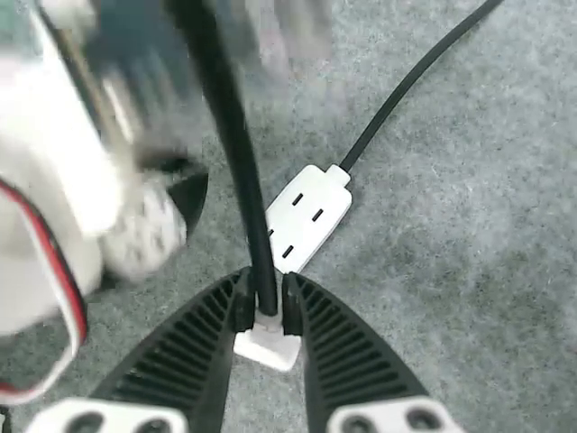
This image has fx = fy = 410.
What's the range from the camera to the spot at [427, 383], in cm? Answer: 20.0 cm
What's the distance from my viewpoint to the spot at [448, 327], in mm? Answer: 202 mm
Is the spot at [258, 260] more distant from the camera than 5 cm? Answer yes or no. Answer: Yes
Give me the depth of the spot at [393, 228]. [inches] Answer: 8.2 in
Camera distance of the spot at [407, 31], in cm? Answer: 21.9 cm
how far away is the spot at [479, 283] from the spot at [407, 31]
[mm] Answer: 138 mm
